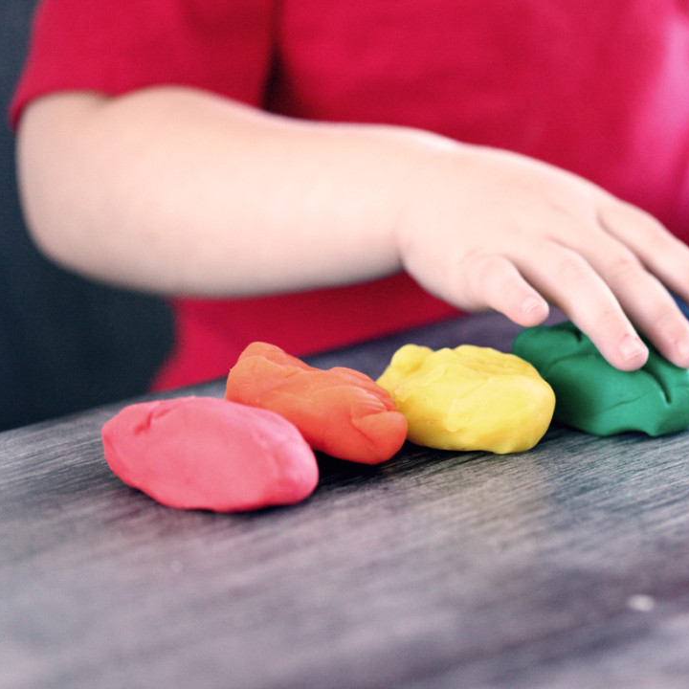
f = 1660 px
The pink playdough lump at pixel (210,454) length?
About 5.8 centimetres.
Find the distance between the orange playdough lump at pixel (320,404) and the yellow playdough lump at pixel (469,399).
Looks like 4.2 centimetres.
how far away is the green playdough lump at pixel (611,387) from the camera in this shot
Close to 49.1 centimetres.
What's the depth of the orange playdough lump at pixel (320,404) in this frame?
It's 46.5 centimetres away.
